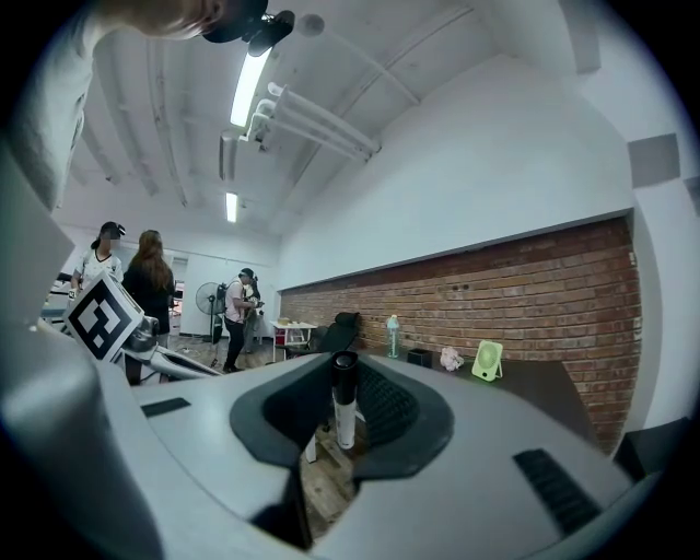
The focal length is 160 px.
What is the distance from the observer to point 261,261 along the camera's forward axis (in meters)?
4.643

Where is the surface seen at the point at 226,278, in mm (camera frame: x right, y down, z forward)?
(-3453, 28, 4035)

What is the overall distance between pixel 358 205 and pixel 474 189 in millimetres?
1269

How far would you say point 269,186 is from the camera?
2889 millimetres

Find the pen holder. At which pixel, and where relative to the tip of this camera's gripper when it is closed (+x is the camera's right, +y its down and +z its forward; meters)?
(419, 358), offset (0.319, 0.309, 0.558)

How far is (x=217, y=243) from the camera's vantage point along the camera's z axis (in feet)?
12.882

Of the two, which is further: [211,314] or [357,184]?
[211,314]

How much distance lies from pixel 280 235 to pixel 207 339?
3.739 meters

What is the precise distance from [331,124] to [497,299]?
2.271 metres

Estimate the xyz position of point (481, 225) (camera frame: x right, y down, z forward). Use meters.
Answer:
(0.773, -0.302, 0.795)

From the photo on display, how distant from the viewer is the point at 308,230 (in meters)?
3.104

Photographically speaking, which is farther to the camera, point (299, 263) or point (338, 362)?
point (299, 263)

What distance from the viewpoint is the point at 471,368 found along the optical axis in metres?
0.685

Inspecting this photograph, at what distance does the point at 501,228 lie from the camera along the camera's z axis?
0.702 meters

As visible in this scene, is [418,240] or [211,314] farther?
[211,314]

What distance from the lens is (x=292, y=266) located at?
3.637 metres

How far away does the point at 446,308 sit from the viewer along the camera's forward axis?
105.4 centimetres

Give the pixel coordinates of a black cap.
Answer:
(345, 399)

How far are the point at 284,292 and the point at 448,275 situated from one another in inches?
168.19
